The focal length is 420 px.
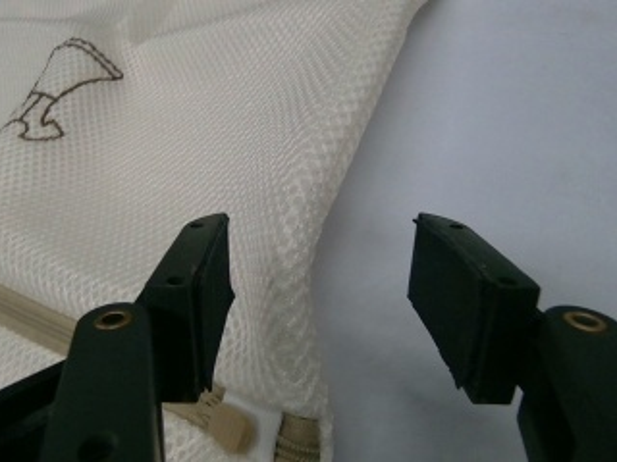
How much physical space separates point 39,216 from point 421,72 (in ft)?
0.627

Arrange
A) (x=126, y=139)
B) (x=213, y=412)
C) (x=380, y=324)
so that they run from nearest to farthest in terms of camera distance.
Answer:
(x=213, y=412)
(x=380, y=324)
(x=126, y=139)

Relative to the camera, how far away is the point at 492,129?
170mm

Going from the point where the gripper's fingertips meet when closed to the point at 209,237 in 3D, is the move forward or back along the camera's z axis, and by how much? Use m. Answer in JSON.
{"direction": "back", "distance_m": 0.024}

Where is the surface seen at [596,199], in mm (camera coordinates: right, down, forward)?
(97, -11, 146)

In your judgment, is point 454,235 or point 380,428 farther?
point 380,428

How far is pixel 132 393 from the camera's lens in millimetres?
53

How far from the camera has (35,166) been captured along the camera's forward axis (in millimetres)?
200

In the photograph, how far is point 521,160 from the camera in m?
0.160

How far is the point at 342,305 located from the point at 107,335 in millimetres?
93

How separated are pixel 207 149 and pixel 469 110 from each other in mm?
118

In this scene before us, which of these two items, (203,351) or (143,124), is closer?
(203,351)

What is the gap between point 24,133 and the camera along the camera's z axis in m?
0.207

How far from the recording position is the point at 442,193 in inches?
6.28

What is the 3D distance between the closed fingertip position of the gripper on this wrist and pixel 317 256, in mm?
43

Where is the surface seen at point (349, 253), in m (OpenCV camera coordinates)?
(0.015, 0.008, 0.154)

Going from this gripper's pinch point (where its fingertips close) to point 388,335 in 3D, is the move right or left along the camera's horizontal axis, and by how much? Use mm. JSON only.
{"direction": "right", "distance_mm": 23}

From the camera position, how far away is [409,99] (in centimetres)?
18.8

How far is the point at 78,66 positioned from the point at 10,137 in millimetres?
56

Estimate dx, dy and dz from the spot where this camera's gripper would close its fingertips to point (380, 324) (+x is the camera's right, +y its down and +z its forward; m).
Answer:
(0.021, 0.024, 0.026)

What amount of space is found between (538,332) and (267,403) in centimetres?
6.7

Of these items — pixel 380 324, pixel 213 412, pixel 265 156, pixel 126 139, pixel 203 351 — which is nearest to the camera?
pixel 203 351

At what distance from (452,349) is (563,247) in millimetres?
80

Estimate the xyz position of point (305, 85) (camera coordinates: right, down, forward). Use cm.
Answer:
(-0.2, -6.7, 19.4)

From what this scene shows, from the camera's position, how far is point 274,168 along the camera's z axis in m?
0.170

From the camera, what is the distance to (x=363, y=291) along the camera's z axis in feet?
0.478
